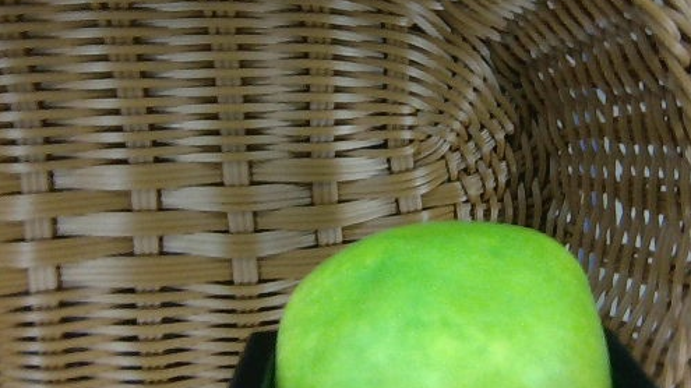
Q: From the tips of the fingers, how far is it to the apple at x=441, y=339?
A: About 1.0 inches
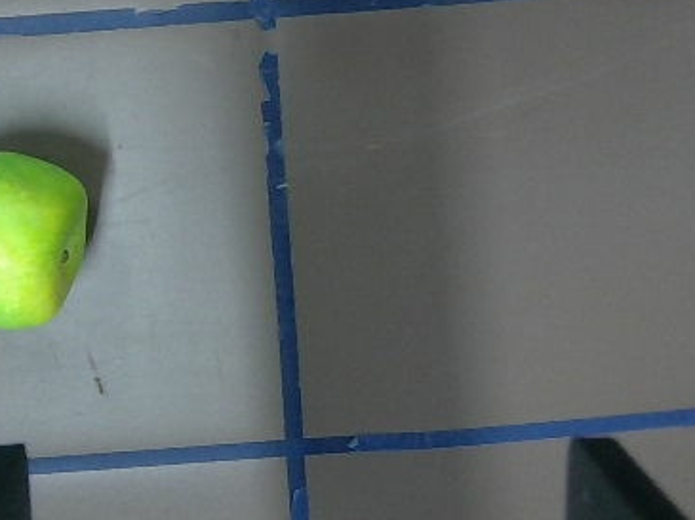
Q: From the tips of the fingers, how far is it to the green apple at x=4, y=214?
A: About 9.9 inches
